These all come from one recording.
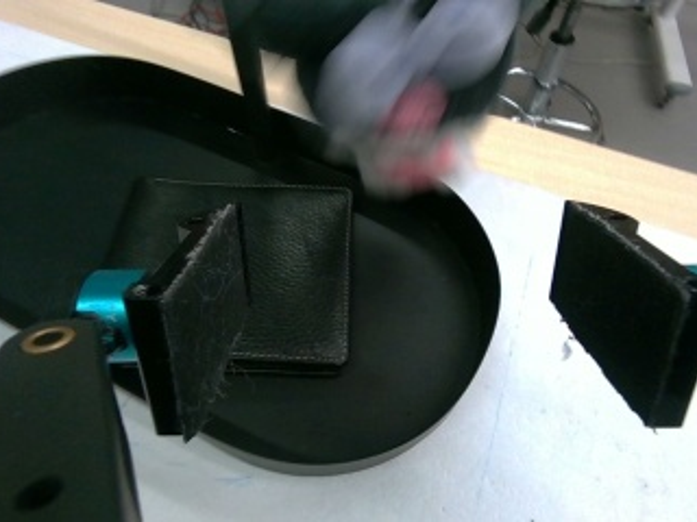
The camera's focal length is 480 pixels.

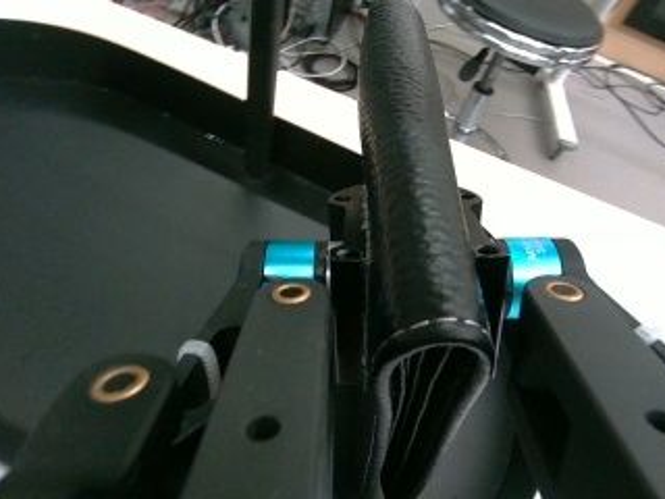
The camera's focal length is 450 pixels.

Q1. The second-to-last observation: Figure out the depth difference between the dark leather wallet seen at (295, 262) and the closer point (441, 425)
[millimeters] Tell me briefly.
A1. Something like 32 millimetres.

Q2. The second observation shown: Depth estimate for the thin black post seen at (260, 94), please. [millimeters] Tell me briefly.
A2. Depth: 183 millimetres.

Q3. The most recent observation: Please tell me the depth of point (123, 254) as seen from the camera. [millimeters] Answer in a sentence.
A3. The camera is 182 millimetres from point (123, 254).

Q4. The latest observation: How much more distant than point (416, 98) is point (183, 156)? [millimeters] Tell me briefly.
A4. Roughly 104 millimetres farther from the camera.

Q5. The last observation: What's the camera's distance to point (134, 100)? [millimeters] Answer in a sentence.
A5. Point (134, 100) sits about 223 millimetres away.

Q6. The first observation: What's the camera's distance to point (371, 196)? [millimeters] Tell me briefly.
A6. Maybe 251 millimetres.

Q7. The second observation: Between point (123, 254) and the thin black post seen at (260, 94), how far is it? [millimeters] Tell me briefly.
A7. Close to 83 millimetres.

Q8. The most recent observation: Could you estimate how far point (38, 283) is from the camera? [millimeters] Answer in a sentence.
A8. The depth is 168 millimetres.

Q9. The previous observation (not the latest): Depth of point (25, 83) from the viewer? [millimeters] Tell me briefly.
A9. About 269 millimetres.

